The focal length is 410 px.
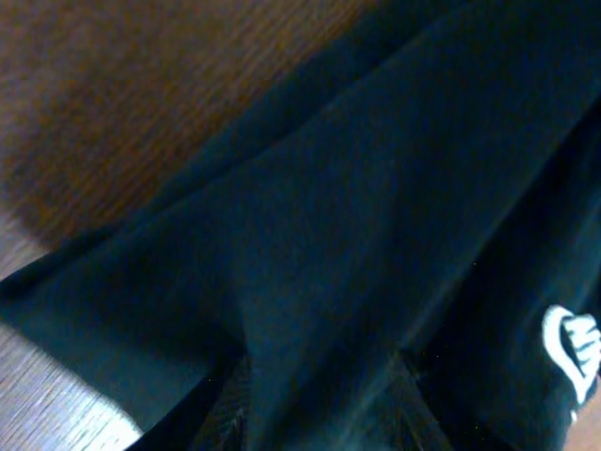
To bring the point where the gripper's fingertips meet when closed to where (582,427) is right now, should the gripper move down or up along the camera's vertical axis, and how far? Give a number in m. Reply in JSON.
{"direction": "down", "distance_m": 0.093}

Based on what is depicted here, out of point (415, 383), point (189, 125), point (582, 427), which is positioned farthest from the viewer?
point (582, 427)

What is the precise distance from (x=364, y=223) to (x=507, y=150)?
4.8cm

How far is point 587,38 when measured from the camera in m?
0.117

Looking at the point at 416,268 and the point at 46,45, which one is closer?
the point at 46,45

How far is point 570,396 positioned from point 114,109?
5.48 inches

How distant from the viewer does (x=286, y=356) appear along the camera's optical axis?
0.349 ft

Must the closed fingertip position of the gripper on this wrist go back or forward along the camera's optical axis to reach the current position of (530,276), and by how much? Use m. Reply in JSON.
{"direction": "forward", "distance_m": 0.020}

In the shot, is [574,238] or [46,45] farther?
[574,238]

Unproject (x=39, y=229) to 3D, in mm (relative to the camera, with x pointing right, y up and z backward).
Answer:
(-61, -1, -99)

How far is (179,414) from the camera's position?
2.59 inches

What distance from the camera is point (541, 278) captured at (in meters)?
0.114

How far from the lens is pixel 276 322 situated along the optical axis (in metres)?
0.103

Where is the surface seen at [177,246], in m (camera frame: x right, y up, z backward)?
(-0.028, -0.005, -0.095)

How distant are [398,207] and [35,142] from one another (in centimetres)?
8.8

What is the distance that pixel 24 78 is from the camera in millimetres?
87

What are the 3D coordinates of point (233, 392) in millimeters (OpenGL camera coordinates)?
(-13, -32, -79)

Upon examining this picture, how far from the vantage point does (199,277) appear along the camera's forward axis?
96mm

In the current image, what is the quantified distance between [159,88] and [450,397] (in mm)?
89

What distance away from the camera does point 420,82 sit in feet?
0.350

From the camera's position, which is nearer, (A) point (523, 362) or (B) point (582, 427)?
(A) point (523, 362)

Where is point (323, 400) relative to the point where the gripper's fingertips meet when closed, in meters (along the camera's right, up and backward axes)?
(0.002, -0.014, -0.015)

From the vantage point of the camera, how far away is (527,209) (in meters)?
0.118

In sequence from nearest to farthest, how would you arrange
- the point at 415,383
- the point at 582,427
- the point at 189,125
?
the point at 415,383
the point at 189,125
the point at 582,427

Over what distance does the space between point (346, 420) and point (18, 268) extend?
0.092m

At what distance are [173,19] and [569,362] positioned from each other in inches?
5.36

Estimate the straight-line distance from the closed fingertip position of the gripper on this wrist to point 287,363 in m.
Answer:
0.015
